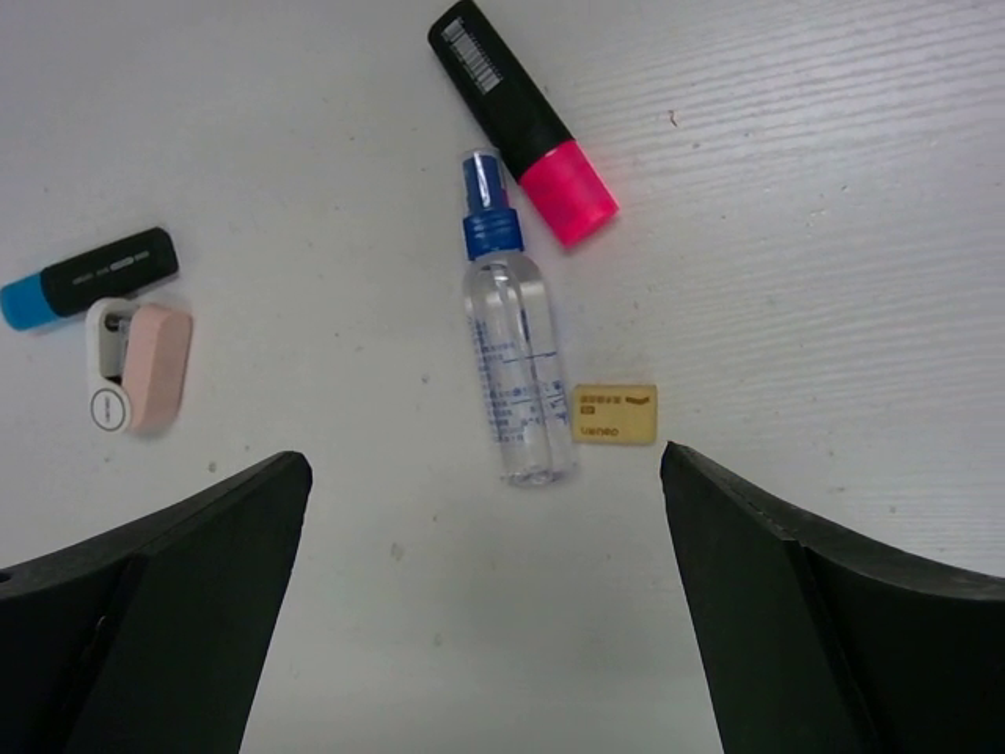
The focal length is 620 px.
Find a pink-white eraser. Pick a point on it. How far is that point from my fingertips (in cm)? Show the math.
Where the fingertips would meet: at (483, 461), depth ≈ 14.9 cm
Pink-white eraser: at (154, 365), depth ≈ 29.2 cm
Forward = object depth − fingertip depth = 29.2 − 14.9 = 14.3 cm
Right of the fingertips ≈ -16.1 cm
Down from the fingertips ≈ -2.7 cm
Straight-line distance = √(forward² + right² + down²) = √(14.3² + (-16.1)² + (-2.7)²) = 21.7 cm
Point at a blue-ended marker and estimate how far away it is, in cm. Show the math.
Pixel: (113, 270)
Opposite edges: (79, 254), (95, 300)
Size in pixels = √((95 − 79)² + (300 − 254)²) = 49 px
Actual size ≈ 2.4 cm
Depth = focal length × actual size ÷ size in pixels = 620 × 2.4 ÷ 49 = 30.4 cm
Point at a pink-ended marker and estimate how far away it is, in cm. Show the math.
Pixel: (545, 161)
Opposite edges: (490, 141), (547, 102)
Size in pixels = √((547 − 490)² + (141 − 102)²) = 69 px
Actual size ≈ 2.6 cm
Depth = focal length × actual size ÷ size in pixels = 620 × 2.6 ÷ 69 = 23.4 cm
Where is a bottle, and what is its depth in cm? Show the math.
Pixel: (504, 286)
Opposite edges: (477, 152), (543, 484)
Size in pixels = √((543 − 477)² + (484 − 152)²) = 338 px
Actual size ≈ 13.3 cm
Depth = focal length × actual size ÷ size in pixels = 620 × 13.3 ÷ 338 = 24.4 cm
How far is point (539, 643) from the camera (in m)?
0.277
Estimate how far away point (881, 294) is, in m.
0.223
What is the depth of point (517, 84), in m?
0.237
